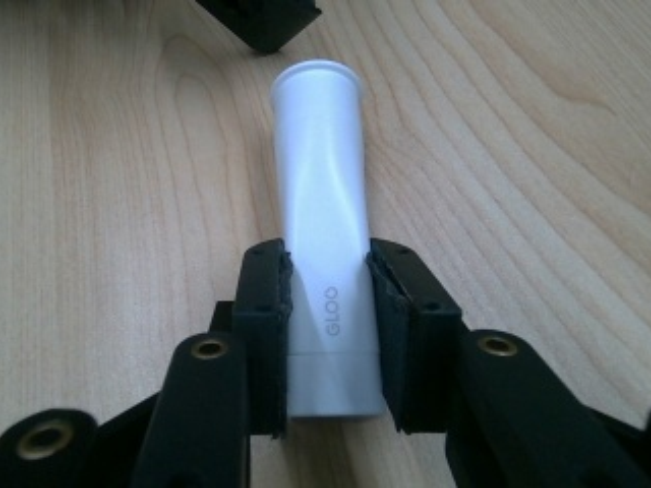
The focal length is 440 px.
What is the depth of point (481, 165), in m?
0.132
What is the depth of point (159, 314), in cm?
11.2
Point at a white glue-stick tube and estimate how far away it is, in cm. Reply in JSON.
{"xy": [334, 377], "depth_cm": 7.2}
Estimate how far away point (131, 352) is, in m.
0.107
